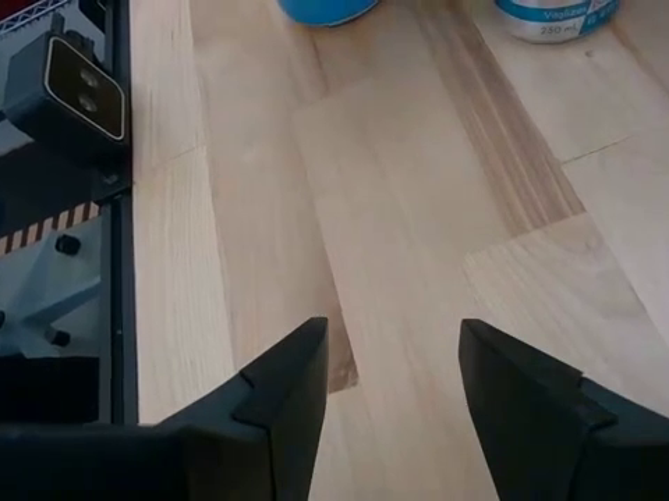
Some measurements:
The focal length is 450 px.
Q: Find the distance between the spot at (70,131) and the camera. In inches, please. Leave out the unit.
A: 8.5
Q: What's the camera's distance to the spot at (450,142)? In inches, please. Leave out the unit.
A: 7.1
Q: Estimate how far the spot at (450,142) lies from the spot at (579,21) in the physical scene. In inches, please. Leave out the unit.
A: 2.7
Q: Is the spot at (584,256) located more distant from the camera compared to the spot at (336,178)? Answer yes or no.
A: no
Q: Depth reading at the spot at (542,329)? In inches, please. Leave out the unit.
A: 5.6
